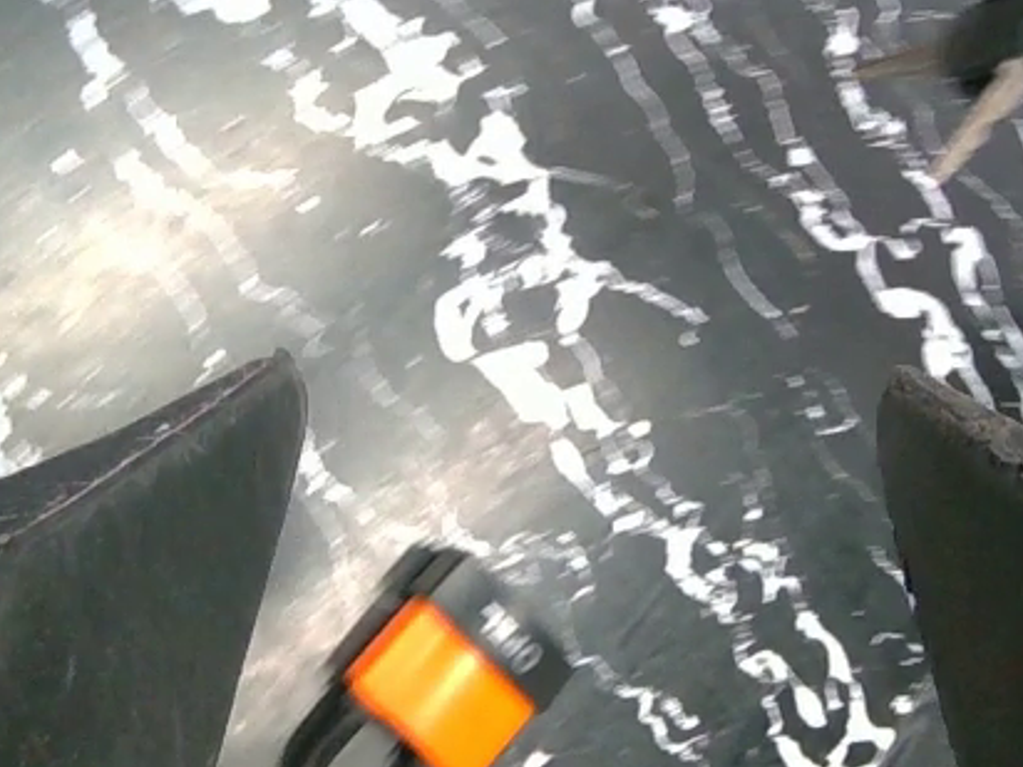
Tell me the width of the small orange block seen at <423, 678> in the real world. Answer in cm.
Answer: That'd be about 2.7 centimeters.
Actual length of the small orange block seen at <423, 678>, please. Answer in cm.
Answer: It's about 4.4 centimeters long.
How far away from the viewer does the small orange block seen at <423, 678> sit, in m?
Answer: Roughly 0.235 meters from the viewpoint.
